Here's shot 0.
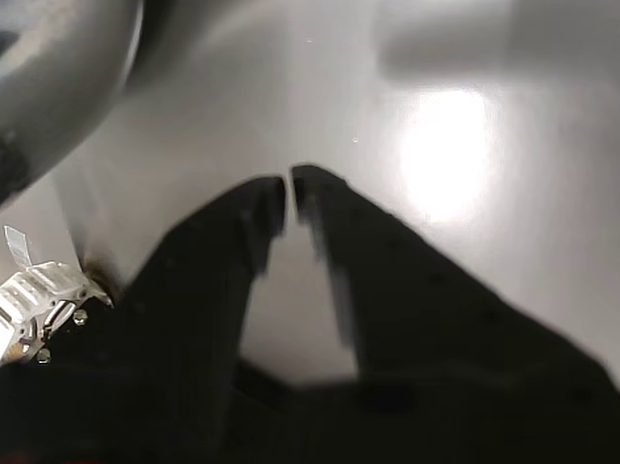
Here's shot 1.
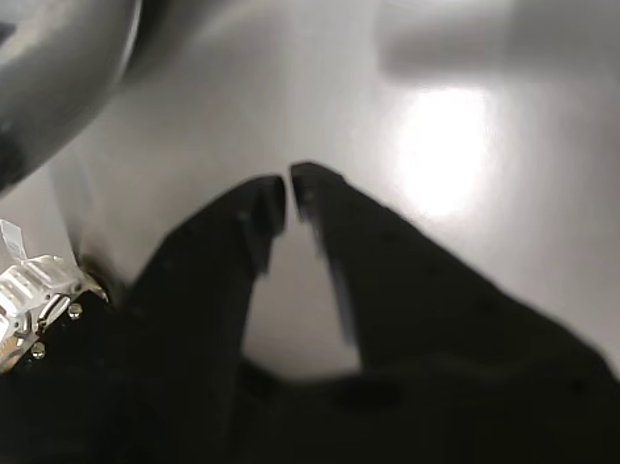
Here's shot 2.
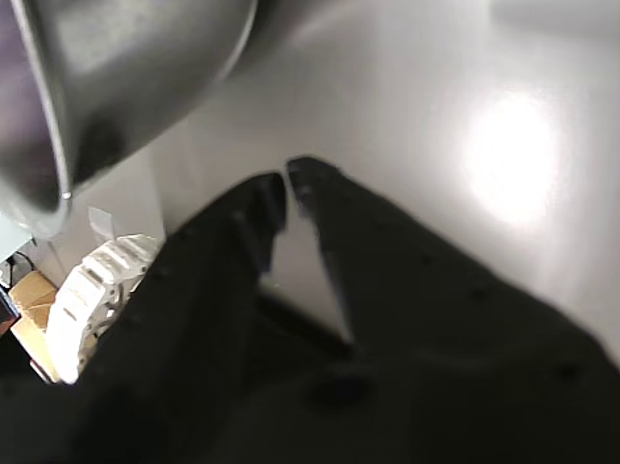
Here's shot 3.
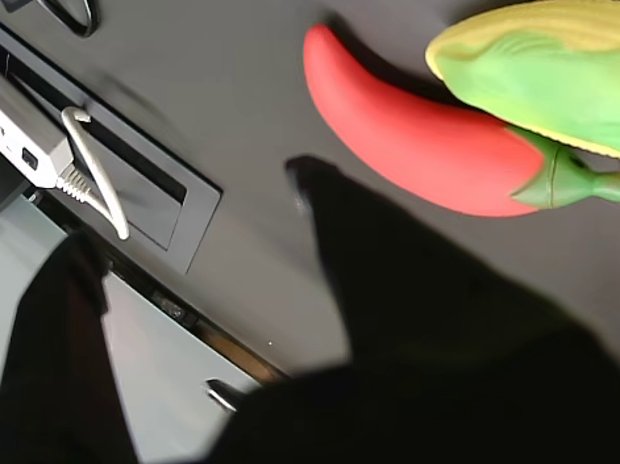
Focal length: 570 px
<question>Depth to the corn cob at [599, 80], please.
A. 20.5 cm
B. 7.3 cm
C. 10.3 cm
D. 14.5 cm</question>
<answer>D. 14.5 cm</answer>
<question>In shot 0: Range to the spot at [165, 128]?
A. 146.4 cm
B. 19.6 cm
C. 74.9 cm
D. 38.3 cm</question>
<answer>B. 19.6 cm</answer>
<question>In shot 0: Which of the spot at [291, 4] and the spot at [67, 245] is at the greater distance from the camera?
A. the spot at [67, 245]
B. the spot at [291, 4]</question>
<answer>A. the spot at [67, 245]</answer>
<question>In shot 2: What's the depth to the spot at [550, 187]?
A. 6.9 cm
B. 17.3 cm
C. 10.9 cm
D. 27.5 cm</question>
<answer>B. 17.3 cm</answer>
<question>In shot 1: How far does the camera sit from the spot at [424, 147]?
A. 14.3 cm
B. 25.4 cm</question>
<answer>A. 14.3 cm</answer>
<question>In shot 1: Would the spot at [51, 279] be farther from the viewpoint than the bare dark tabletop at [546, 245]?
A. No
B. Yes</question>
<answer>B. Yes</answer>
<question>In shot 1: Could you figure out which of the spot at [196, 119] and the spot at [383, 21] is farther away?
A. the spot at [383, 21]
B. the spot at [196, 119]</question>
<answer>B. the spot at [196, 119]</answer>
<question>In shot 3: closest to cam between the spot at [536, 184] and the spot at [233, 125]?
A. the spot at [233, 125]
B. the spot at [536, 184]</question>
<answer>B. the spot at [536, 184]</answer>
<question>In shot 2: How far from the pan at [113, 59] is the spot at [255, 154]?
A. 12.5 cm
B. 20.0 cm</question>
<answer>A. 12.5 cm</answer>
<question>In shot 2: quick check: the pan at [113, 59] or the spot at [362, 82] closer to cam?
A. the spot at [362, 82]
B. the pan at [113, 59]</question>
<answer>B. the pan at [113, 59]</answer>
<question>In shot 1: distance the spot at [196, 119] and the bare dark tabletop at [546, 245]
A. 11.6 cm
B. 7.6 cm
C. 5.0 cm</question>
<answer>A. 11.6 cm</answer>
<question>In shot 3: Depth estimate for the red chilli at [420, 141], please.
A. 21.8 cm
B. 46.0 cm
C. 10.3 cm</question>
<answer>A. 21.8 cm</answer>
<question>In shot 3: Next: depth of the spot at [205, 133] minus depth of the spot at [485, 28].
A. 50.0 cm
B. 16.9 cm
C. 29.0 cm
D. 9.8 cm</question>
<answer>B. 16.9 cm</answer>
